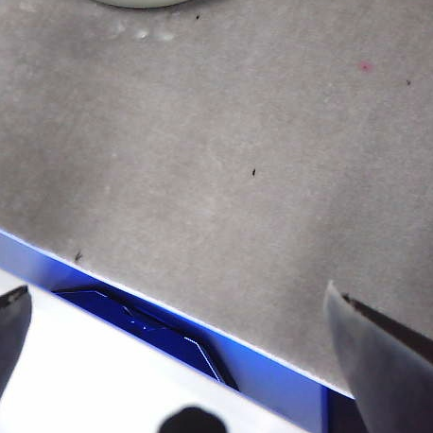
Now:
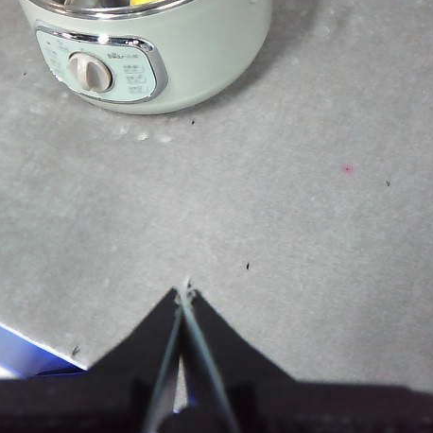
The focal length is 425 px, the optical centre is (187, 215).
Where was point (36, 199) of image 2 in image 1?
[31, 103]
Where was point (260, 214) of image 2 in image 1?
[268, 117]
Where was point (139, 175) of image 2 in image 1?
[139, 77]
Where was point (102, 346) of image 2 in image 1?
[105, 252]
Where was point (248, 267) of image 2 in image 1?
[254, 173]
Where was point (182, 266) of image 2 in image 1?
[186, 173]
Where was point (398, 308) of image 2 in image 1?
[409, 213]
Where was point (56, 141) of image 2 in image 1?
[49, 41]
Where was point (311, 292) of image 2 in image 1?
[319, 197]
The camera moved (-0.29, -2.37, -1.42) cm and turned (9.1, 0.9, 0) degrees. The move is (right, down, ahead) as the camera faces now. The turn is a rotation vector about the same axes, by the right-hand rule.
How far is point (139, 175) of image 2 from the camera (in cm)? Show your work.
Match in image 1: (139, 77)
Lens distortion: small
Corrected for the turn = (139, 77) rotated by (-9.1, -0.9, 0) degrees = (134, 148)
Disparity in y = 148 - 175 = -27 px
Pixels from centre = 148 - 215 = -67 px
Depth = (focal length * move down - pixels from centre * move ahead) / disparity = (425 * (-2.37) - (-67) * (-1.42)) / (-27) = (-1007.25 - 95.14) / (-27) = -1102.39 / (-27) = 40.8 cm
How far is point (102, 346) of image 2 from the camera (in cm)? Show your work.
Match in image 1: (105, 252)
Lens distortion: small
Corrected for the turn = (105, 252) rotated by (-9.1, -0.9, 0) degrees = (96, 322)
Disparity in y = 322 - 346 = -24 px
Pixels from centre = 322 - 215 = 107 px
Depth = (focal length * move down - pixels from centre * move ahead) / disparity = (425 * (-2.37) - 107 * (-1.42)) / (-24) = (-1007.25 - (-151.94)) / (-24) = -855.31 / (-24) = 35.6 cm
